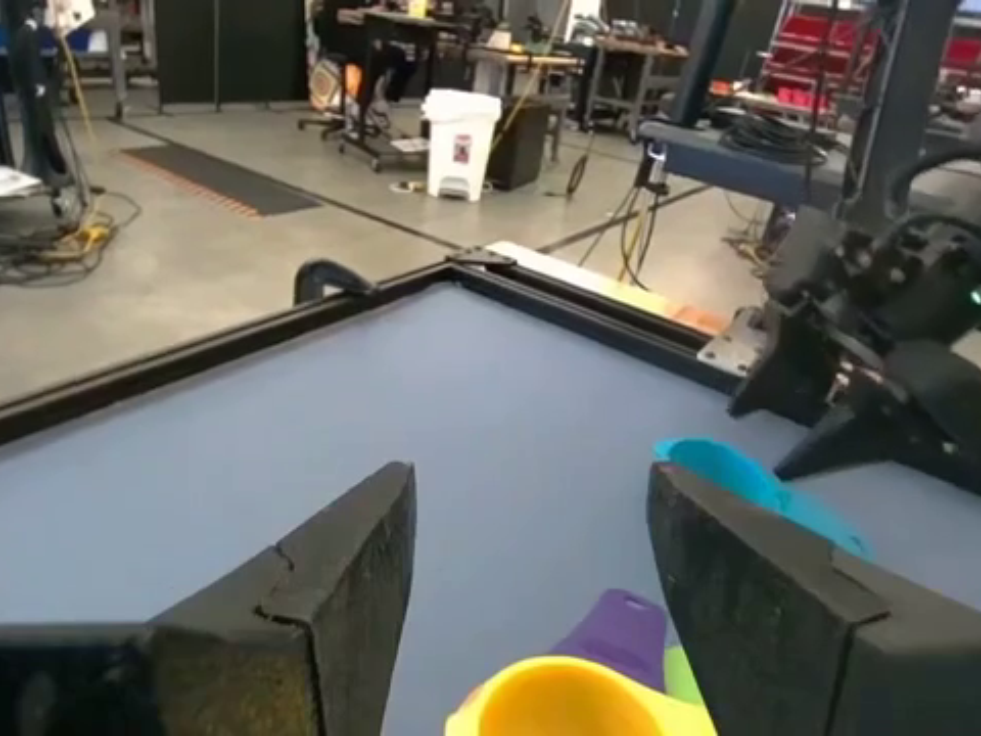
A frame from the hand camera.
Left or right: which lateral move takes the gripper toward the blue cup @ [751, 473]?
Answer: right
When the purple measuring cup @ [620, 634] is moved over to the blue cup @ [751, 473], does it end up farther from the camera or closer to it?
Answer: farther
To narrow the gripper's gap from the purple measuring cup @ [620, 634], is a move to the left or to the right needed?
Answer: right
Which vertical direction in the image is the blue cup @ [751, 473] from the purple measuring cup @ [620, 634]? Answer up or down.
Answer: up
